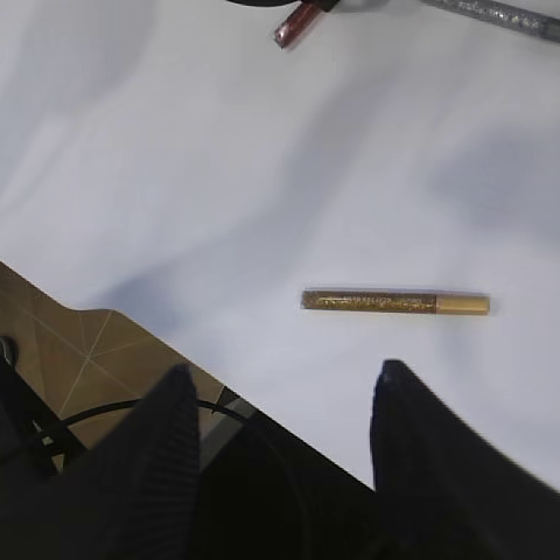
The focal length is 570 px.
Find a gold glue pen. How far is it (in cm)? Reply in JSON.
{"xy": [396, 301], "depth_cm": 39.5}
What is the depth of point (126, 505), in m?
0.07
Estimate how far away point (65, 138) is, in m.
0.54
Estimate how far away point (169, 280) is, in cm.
48.2
